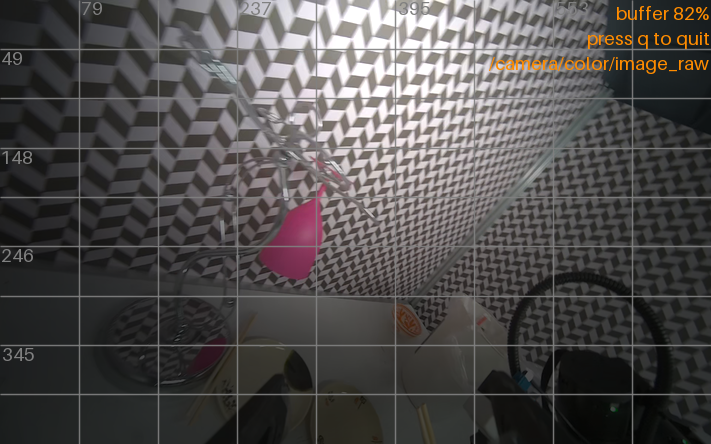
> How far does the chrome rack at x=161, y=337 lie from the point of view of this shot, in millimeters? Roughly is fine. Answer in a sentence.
In this image, the depth of the chrome rack at x=161, y=337 is roughly 355 mm.
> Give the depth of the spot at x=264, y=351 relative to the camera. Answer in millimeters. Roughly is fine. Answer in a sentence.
The spot at x=264, y=351 is at a depth of 449 mm.
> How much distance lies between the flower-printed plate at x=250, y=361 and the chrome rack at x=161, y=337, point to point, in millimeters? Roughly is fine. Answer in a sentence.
The 3D distance between the flower-printed plate at x=250, y=361 and the chrome rack at x=161, y=337 comes to 131 mm.
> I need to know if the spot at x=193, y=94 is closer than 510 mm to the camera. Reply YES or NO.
YES
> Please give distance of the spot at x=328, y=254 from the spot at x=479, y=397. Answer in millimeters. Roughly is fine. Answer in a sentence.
The distance from the spot at x=328, y=254 to the spot at x=479, y=397 is 451 mm.
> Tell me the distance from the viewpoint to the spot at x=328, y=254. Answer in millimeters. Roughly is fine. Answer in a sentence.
Along the camera's viewing axis, the spot at x=328, y=254 is 612 mm out.
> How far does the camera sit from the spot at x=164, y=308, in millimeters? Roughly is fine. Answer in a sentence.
The spot at x=164, y=308 has a depth from the camera of 382 mm.
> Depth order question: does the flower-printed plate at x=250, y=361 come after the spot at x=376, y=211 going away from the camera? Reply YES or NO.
NO
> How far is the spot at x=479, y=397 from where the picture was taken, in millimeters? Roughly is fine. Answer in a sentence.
Relative to the camera, the spot at x=479, y=397 sits at a depth of 224 mm.
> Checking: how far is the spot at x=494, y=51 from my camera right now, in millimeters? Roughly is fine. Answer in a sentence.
The spot at x=494, y=51 sits 486 mm from the camera.
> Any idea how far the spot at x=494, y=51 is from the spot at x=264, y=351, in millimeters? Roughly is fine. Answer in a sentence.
The straight-line distance between the spot at x=494, y=51 and the spot at x=264, y=351 is 689 mm.
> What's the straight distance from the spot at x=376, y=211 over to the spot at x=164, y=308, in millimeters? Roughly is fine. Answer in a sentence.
As the crow flies, the spot at x=376, y=211 to the spot at x=164, y=308 is 427 mm.
